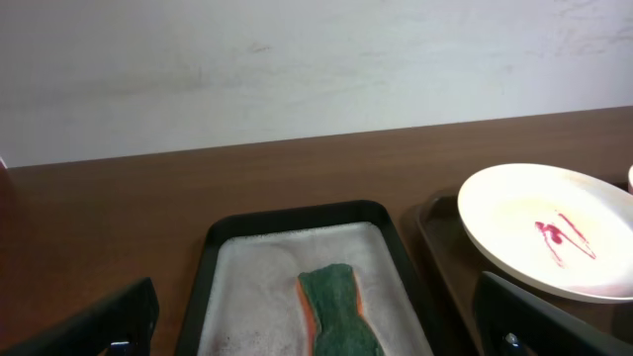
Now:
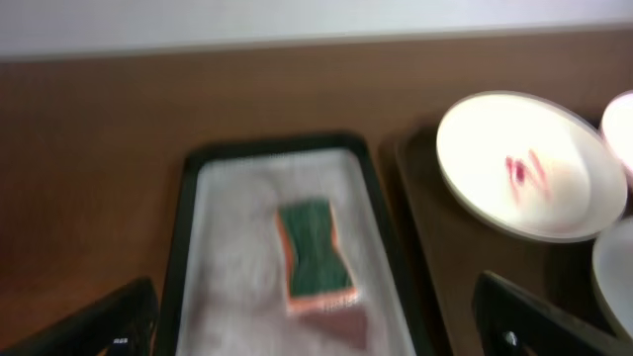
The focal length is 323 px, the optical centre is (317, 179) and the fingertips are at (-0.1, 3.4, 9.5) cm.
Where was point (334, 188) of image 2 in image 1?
[358, 257]
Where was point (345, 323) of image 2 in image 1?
out of view
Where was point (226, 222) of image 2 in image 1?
[244, 294]
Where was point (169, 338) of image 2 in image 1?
out of view
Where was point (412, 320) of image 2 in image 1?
out of view
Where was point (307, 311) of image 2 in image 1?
out of view
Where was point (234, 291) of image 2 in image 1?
out of view
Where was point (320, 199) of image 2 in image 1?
[343, 266]
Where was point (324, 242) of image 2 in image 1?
[349, 309]
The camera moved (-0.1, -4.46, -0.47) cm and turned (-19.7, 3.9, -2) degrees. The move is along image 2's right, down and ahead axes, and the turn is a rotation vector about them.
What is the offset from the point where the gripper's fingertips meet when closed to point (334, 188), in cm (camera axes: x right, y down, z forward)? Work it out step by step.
Same point in image 1: (358, 257)
Lens distortion: small
Corrected for the turn = (358, 257) rotated by (19.7, -3.9, 2) degrees = (334, 145)
Disparity in y = 145 - 188 = -43 px
Pixels from centre = 145 - 179 = -34 px
Depth = (focal length * move down - pixels from centre * move ahead) / disparity = (323 * (-4.46) - (-34) * (-0.47)) / (-43) = (-1440.58 - 15.98) / (-43) = -1456.56 / (-43) = 33.9 cm
Right of the camera = (x - centre x) * depth / focal length = (334 - 317) * 33.9 / 323 = 1.8 cm
Down from the camera = (y - centre y) * depth / focal length = (188 - 179) * 33.9 / 323 = 0.9 cm
Offset = (right, down, depth) - fingertips = (1.8, 0.9, 33.9) - (-0.1, 3.4, 9.5) = (1.9, -2.5, 24.4) cm
Between the fingers? no
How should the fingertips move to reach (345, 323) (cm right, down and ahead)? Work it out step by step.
Same point in image 1: out of view, so can't triangulate
Depth by eye ~ 25.1 cm
Right of the camera ~ 2.2 cm
Down from the camera ~ 11.4 cm
Offset = (right, down, depth) - fingertips = (2.2, 11.4, 25.1) - (-0.1, 3.4, 9.5) = (2.3, 8.0, 15.6) cm
Between the fingers? no
